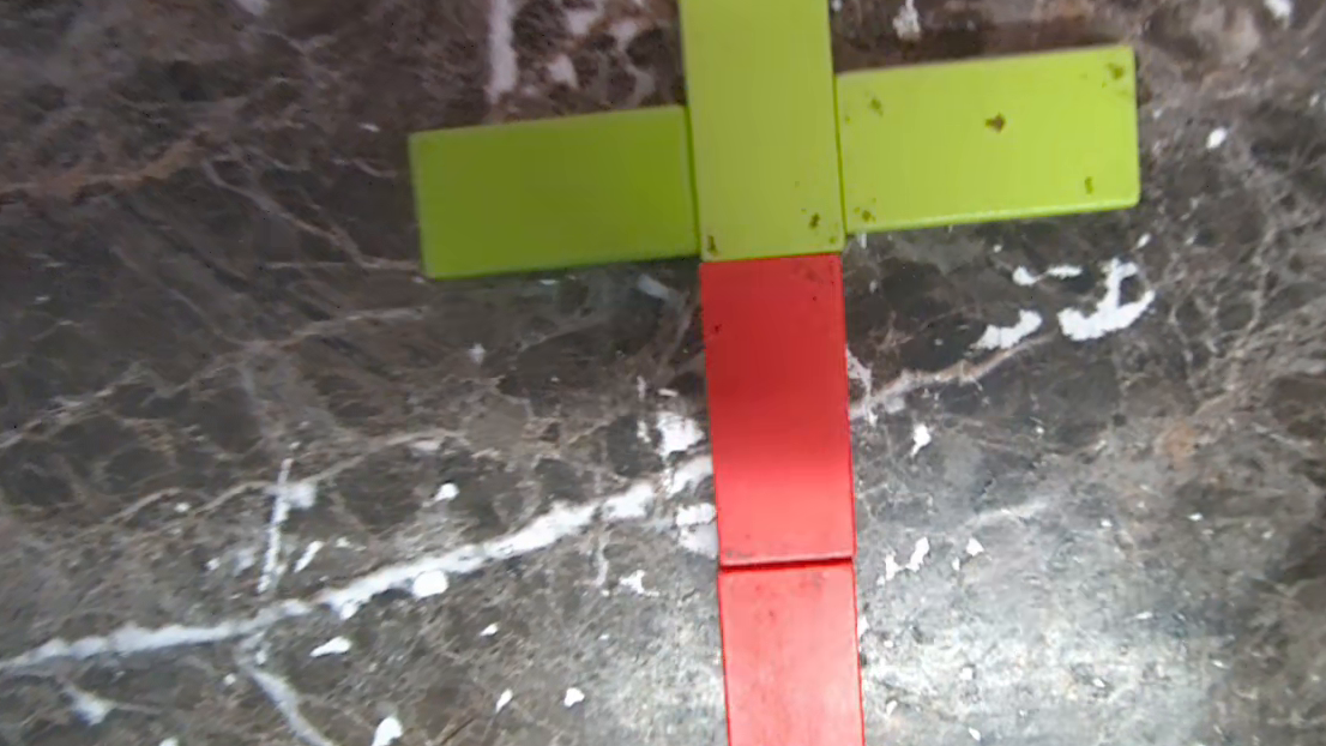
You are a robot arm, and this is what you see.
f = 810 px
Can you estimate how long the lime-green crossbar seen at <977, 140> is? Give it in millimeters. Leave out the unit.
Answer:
59
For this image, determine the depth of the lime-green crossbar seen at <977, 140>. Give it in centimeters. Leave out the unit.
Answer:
16.2
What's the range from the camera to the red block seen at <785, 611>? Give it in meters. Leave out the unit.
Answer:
0.172
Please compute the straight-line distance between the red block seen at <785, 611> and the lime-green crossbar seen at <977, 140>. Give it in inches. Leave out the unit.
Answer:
3.9
